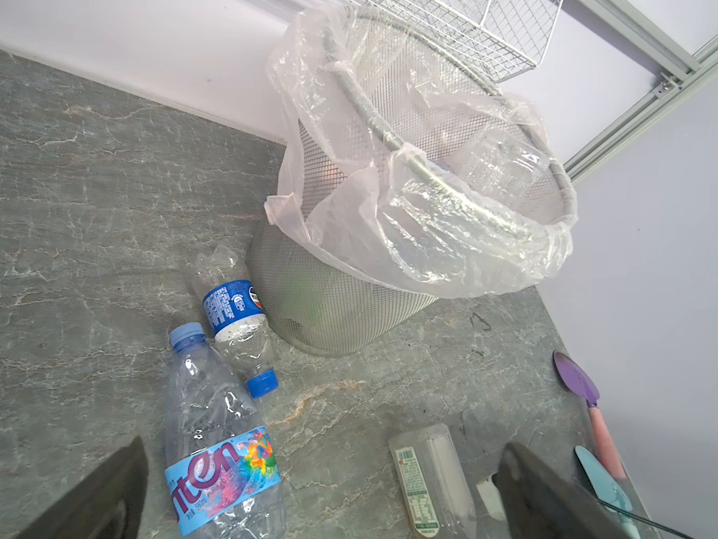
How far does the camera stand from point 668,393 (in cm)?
69.6

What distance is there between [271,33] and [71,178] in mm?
345

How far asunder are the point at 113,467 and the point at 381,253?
0.186 meters

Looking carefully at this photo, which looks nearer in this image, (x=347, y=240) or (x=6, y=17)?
(x=347, y=240)

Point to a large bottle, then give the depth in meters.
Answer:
(223, 468), 0.284 meters

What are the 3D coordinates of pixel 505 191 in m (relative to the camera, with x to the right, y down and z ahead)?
(0.152, -0.077, 0.400)

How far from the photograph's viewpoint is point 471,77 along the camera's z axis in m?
0.415

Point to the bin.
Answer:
(337, 311)

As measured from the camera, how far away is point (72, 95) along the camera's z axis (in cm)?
44.2

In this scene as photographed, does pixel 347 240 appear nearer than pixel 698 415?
Yes

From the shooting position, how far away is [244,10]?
1.605 feet

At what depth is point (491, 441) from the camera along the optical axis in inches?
20.89

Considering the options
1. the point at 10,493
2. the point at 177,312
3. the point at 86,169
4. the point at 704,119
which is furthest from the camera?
the point at 704,119

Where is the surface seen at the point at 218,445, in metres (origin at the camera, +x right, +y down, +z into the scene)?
(-0.121, 0.141, 0.291)

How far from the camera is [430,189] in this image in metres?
0.221

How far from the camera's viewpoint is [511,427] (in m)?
0.566

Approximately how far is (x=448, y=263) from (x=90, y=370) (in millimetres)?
328

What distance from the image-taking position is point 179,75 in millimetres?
532

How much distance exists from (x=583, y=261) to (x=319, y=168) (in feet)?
2.578

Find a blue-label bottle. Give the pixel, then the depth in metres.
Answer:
[236,311], 0.354 metres
